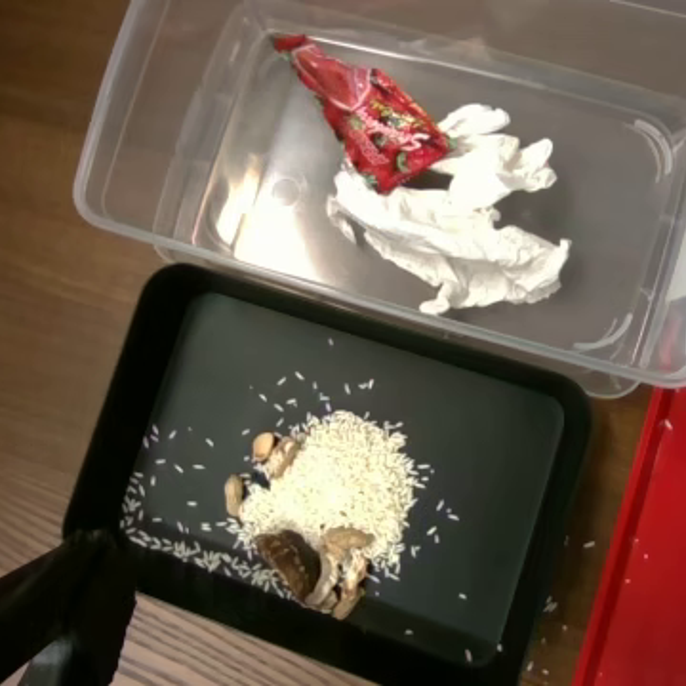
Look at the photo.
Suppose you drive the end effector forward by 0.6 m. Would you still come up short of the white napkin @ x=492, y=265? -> no
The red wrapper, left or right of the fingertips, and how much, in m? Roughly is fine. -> left by 0.02 m
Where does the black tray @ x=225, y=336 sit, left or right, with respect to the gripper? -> left
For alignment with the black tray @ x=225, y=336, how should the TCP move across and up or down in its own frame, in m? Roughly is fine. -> left by 0.13 m, then down by 0.10 m
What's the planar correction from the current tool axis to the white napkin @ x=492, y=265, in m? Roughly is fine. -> right by 0.04 m, then down by 0.04 m
